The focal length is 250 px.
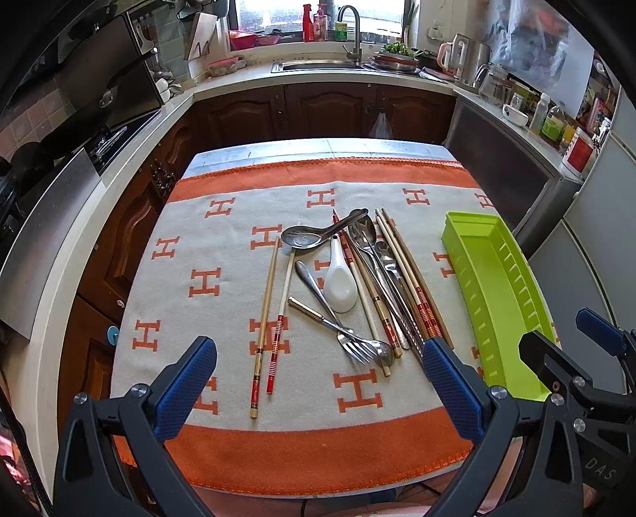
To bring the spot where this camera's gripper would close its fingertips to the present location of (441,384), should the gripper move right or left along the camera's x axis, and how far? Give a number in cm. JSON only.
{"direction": "right", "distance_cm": 5.4}

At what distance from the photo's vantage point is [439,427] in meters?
0.198

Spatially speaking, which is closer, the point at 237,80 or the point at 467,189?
the point at 467,189

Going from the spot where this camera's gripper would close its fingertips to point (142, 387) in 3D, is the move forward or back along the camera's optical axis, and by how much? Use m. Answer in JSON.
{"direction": "back", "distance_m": 0.066}

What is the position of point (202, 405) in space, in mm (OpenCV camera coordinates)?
(-125, 148, 217)

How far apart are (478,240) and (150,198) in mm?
715

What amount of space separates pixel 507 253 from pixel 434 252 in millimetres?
131

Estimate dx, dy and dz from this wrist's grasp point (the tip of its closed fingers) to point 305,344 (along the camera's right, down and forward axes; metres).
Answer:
(-0.013, 0.047, 0.130)

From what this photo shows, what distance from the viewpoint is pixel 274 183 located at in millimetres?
421

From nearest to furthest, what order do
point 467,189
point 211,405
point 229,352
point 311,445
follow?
point 311,445
point 211,405
point 229,352
point 467,189

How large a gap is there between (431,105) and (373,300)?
1.003 metres

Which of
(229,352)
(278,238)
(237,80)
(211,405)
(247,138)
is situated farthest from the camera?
(247,138)

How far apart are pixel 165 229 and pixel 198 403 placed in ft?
0.976

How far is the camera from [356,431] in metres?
0.204

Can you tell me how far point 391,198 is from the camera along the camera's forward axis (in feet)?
1.303

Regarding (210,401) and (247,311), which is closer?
(210,401)

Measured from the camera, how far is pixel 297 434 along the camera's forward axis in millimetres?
204

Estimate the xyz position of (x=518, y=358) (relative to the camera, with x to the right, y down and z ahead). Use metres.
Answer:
(0.272, 0.118, 0.229)

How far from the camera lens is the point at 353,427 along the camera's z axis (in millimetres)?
207

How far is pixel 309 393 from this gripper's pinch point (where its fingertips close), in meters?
0.135

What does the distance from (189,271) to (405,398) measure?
32.0cm

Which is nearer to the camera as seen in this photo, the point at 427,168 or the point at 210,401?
the point at 210,401

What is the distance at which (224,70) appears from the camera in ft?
2.631

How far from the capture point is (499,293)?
0.286m

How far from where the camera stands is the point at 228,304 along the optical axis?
0.288m

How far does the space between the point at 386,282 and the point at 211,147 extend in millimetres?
932

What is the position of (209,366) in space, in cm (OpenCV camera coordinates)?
(-5.1, 4.5, 10.2)
